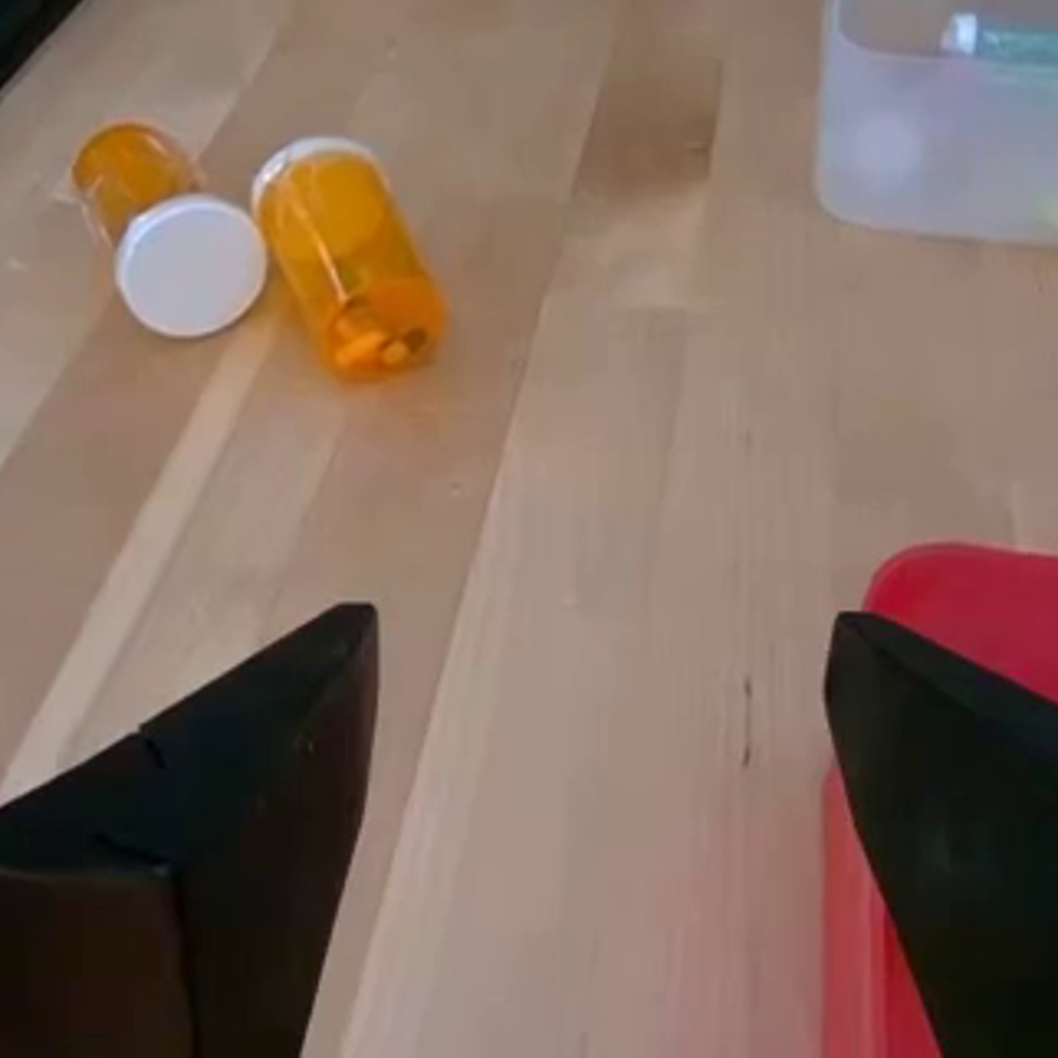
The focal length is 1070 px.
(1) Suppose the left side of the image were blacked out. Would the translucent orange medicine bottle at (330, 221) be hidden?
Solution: yes
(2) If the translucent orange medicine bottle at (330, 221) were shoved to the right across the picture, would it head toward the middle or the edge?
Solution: the middle
